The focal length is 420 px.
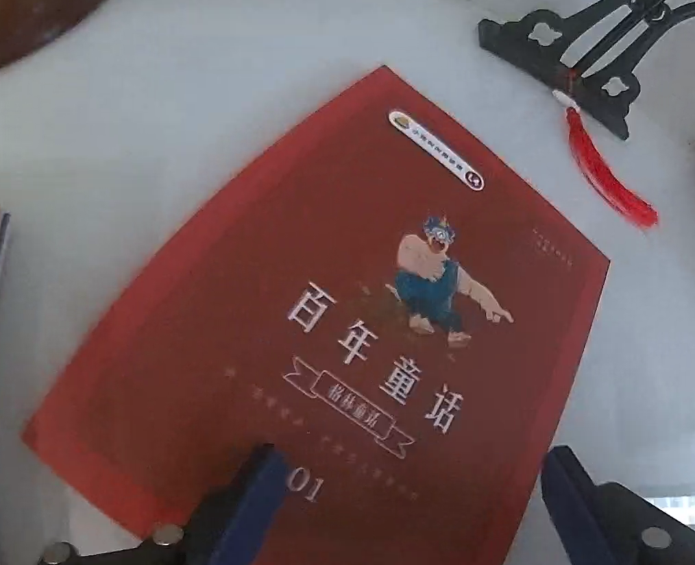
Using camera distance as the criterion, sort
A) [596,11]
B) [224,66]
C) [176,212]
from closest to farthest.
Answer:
1. [176,212]
2. [224,66]
3. [596,11]

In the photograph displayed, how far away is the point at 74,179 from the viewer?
0.441 feet

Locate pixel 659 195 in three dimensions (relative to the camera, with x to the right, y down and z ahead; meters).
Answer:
(0.270, -0.089, 0.295)

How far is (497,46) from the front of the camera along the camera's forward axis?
0.261 metres

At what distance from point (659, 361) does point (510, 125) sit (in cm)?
17.8

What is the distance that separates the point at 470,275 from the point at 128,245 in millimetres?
133

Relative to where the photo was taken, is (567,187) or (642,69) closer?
(567,187)

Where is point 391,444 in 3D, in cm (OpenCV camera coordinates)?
(1.4, 5.4, 13.2)

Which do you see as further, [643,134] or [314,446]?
[643,134]

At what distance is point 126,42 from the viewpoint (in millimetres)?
166

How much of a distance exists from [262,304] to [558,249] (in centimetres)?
15.1

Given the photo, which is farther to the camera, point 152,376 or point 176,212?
point 176,212

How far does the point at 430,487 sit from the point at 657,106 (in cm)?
49.8

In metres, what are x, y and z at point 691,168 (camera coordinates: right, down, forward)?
(0.405, -0.159, 0.374)

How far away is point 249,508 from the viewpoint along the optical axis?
0.084m

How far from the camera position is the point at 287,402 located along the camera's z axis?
0.416ft

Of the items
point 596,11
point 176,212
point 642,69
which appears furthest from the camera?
point 642,69

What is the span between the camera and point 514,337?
0.166 meters

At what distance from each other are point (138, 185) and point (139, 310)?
5.0 centimetres

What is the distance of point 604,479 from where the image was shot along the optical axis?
162mm

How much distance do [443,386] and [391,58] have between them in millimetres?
185

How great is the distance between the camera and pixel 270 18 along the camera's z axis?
0.663 ft

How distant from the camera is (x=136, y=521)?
0.099 meters
